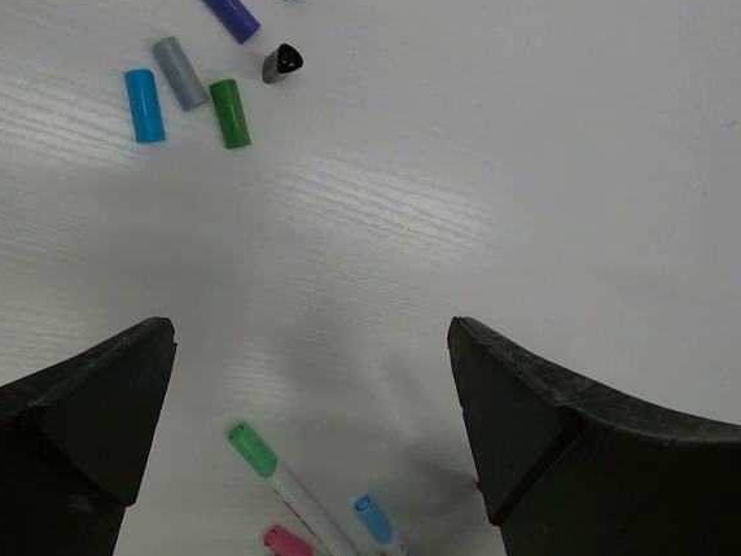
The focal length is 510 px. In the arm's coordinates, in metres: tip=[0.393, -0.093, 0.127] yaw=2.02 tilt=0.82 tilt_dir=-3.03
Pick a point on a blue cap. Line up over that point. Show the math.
Blue cap: at (368, 509)
Where the gripper would land: (244, 276)
Gap right in the picture ≈ 0.071 m
Gap up in the picture ≈ -0.145 m
Picture right, in the arm's axes = (cos(yaw), sin(yaw)) = (cos(2.02), sin(2.02)) = (-0.434, 0.901)
Picture up, in the arm's axes = (-sin(yaw), cos(yaw)) = (-0.901, -0.434)
Move = gap right * picture right + gap up * picture up = 0.071 * (-0.434, 0.901) + (-0.145) * (-0.901, -0.434) = (0.100, 0.127) m
New position = tip + move = (0.393, -0.093) + (0.100, 0.127) = (0.493, 0.034) m
Length of the move = sqrt(0.100^2 + 0.127^2) = 0.162 m
Already lined up (within 0.02 m)? 0.162 >= 0.02, so no
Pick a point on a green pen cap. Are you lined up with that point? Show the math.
Green pen cap: at (246, 442)
Where the gripper would land: (244, 276)
Gap right in the picture ≈ -0.001 m
Gap up in the picture ≈ -0.088 m
Picture right, in the arm's axes = (cos(yaw), sin(yaw)) = (cos(2.02), sin(2.02)) = (-0.434, 0.901)
Picture up, in the arm's axes = (-sin(yaw), cos(yaw)) = (-0.901, -0.434)
Move = gap right * picture right + gap up * picture up = -0.001 * (-0.434, 0.901) + (-0.088) * (-0.901, -0.434) = (0.080, 0.037) m
New position = tip + move = (0.393, -0.093) + (0.080, 0.037) = (0.473, -0.056) m
Length of the move = sqrt(0.080^2 + 0.037^2) = 0.088 m
Lined up (within 0.02 m)? 0.088 >= 0.02, so no
